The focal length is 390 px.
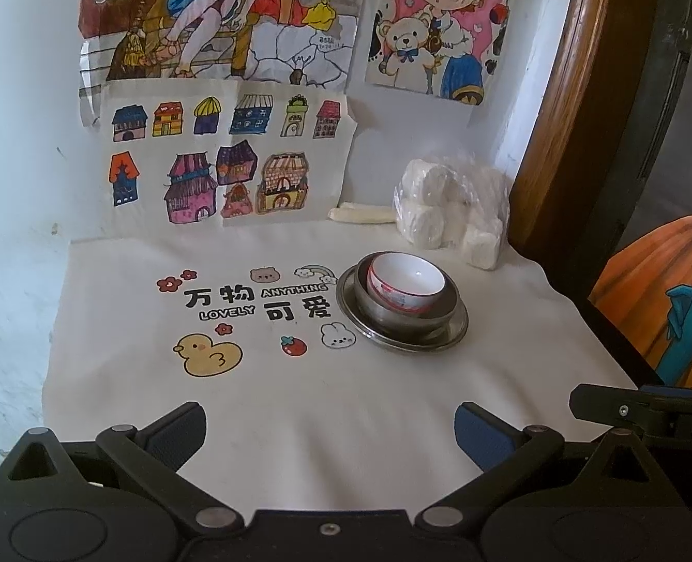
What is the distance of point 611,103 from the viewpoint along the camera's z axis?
0.569 meters

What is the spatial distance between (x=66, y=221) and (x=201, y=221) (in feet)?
0.709

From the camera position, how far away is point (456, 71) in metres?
0.579

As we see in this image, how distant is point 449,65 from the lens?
22.37 inches

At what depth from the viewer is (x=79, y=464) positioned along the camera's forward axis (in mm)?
70

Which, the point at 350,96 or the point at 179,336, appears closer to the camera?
the point at 179,336

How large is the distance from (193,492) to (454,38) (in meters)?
0.691

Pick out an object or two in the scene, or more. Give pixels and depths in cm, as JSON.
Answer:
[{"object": "steel plate", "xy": [453, 332], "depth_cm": 44.2}, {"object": "white bowl", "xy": [407, 284], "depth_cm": 43.5}, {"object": "steel bowl", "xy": [435, 311], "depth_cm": 41.9}]

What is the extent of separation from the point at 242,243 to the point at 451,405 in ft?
1.204

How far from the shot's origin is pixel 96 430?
0.271 meters

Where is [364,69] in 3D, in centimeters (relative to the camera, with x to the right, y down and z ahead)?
(3.1, -32.2, 52.1)

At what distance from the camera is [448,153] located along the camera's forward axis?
2.011ft

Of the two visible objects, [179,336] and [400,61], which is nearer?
[179,336]

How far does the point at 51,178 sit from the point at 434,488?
601 millimetres

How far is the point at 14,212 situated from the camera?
1.301 feet

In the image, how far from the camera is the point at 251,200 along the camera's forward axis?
22.86 inches

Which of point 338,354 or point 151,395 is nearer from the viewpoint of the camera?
point 151,395

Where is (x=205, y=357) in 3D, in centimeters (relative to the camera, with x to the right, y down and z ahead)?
(-14.6, 7.8, 37.4)
